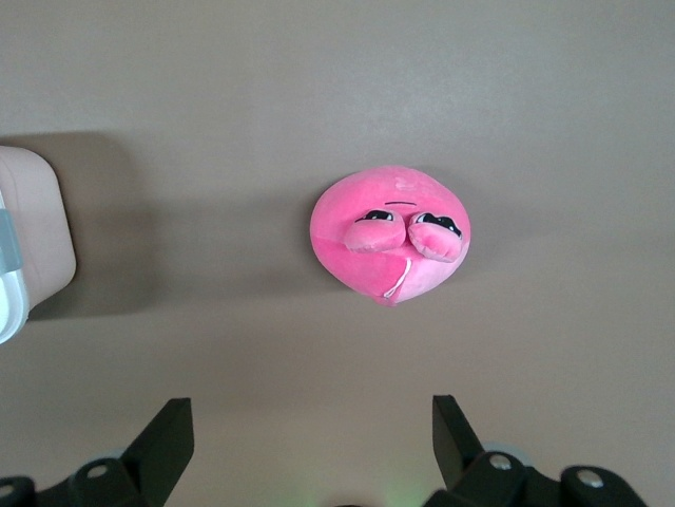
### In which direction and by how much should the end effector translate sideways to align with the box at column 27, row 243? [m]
0.332 meters left

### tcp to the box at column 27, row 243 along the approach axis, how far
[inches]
11.5 inches

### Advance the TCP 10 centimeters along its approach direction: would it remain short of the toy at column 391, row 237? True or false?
true

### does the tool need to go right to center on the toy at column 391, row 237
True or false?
true

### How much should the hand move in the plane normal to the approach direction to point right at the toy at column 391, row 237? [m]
0.059 meters right and 0.052 meters up

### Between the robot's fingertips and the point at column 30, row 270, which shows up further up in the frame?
the point at column 30, row 270

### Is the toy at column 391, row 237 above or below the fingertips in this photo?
above

